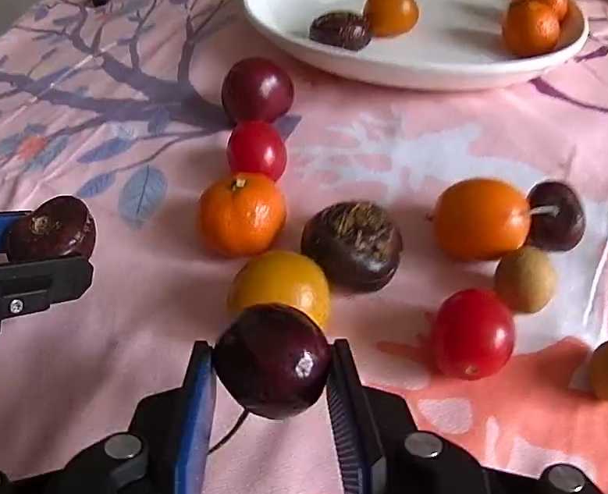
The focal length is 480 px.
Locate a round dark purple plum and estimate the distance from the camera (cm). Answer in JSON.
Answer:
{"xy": [274, 359], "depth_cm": 10.9}

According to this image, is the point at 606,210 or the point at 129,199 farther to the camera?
the point at 129,199

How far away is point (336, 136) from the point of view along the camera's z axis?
0.840 ft

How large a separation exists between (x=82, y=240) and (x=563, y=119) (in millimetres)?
265

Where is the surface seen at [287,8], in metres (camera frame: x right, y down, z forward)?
(-0.011, -0.188, 0.346)

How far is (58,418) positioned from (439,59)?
29.6 cm

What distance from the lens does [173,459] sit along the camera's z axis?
73mm

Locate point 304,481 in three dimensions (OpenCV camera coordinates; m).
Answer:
(0.001, 0.078, 0.146)

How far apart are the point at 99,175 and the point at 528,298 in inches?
9.00

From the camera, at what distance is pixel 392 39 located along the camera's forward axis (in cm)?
31.3

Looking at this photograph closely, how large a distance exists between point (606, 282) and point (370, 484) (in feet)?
0.542

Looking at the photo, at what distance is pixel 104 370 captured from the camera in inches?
7.00

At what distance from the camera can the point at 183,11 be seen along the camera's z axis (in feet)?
1.306

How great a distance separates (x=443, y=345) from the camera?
15.5 cm

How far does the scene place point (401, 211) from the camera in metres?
0.218

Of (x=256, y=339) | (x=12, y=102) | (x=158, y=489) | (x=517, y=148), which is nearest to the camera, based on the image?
(x=158, y=489)

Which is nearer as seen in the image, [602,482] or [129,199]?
[602,482]

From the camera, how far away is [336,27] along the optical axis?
28.4 centimetres
